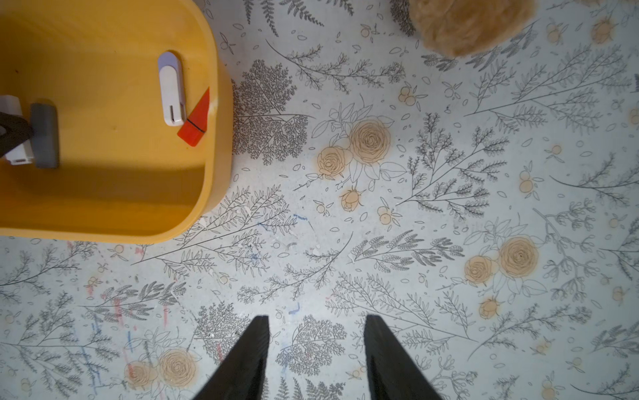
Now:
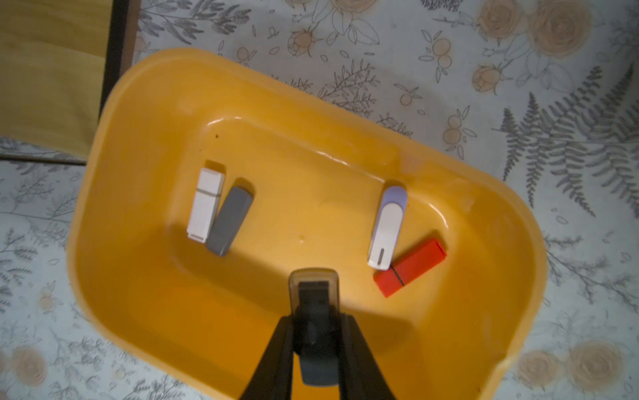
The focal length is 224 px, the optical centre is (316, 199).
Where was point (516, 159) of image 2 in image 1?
[251, 3]
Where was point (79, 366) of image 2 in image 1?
out of view
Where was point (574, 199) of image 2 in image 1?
[304, 18]
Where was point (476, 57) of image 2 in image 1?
out of view
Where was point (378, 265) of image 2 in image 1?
[174, 121]
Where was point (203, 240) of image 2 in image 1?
[32, 159]
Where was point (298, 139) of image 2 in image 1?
[82, 48]
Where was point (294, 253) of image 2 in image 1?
[114, 143]
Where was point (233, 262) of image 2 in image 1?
[68, 171]
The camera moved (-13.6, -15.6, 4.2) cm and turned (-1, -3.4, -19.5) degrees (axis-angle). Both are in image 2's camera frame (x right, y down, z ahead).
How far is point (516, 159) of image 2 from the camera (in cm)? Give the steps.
In image 1: (251, 3)
Lens distortion: small, but non-square pixels can throw off triangulation
Estimated depth: about 16.7 cm
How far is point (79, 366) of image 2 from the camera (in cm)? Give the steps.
In image 1: out of view, so can't triangulate
Estimated depth: about 21.5 cm
